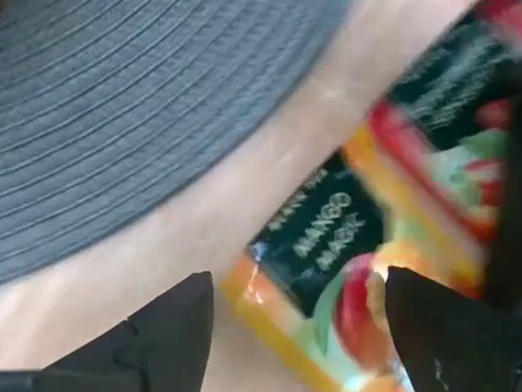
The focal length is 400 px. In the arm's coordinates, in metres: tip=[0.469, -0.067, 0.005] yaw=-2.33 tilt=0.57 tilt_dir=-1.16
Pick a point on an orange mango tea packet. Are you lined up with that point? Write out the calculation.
Orange mango tea packet: pixel (336, 261)
Spot straight below the gripper: (296, 278)
Error right in the image ≈ 0.011 m
Error up in the image ≈ 0.005 m
Image right, in the arm's axes = (cos(yaw), sin(yaw)) = (cos(-2.33), sin(-2.33)) = (-0.688, -0.725)
Image up, in the arm's axes = (-sin(yaw), cos(yaw)) = (0.725, -0.688)
Move = error right · image right + error up · image up = 0.011 · (-0.688, -0.725) + 0.005 · (0.725, -0.688) = (-0.004, -0.011) m
Target = tip + move = (0.469, -0.067) + (-0.004, -0.011) = (0.465, -0.078) m
Length of the move = √((-0.004)² + (-0.011)²) = 0.012 m
Lined up (within 0.02 m)? 0.012 < 0.02, so yes
